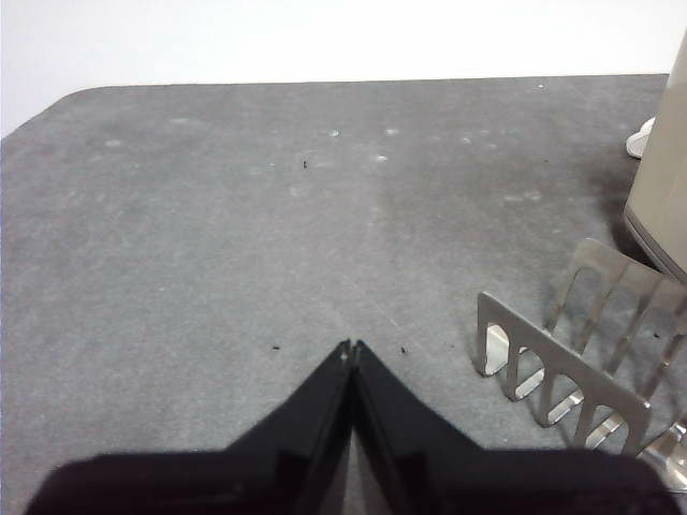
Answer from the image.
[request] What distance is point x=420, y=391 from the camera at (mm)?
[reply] 254
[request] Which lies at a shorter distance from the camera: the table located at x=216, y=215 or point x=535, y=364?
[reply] point x=535, y=364
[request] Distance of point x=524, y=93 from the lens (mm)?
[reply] 654
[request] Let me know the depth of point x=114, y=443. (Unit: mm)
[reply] 235
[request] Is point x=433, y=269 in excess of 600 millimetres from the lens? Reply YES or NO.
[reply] NO
